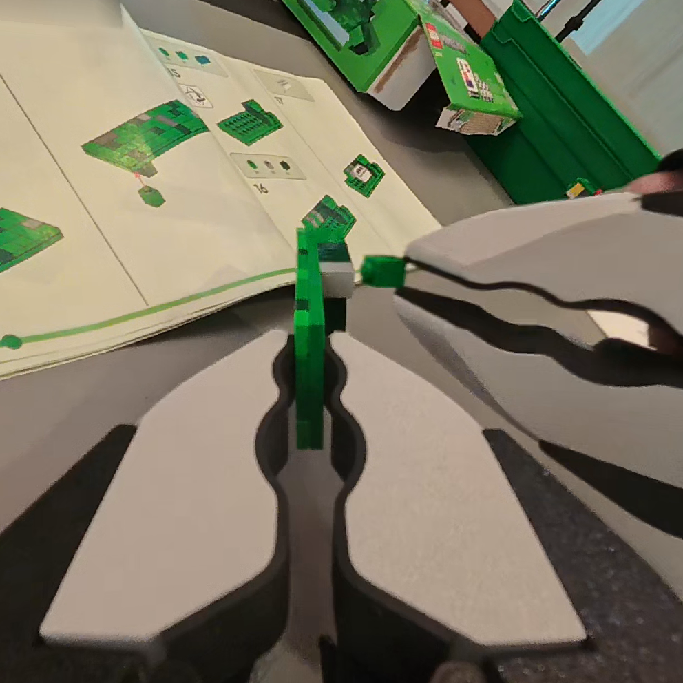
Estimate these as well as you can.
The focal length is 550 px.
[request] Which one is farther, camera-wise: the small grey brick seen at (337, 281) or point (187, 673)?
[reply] Probably the small grey brick seen at (337, 281).
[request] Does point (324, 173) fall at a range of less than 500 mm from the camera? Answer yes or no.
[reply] yes
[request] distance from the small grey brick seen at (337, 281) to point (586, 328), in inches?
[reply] Around 19.4 in, point to point.
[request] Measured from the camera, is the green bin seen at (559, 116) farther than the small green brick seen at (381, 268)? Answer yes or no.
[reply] yes
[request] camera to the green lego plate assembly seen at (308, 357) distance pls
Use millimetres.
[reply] Its depth is about 124 mm.
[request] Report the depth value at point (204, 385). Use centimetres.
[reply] Somewhere near 10.5 cm.
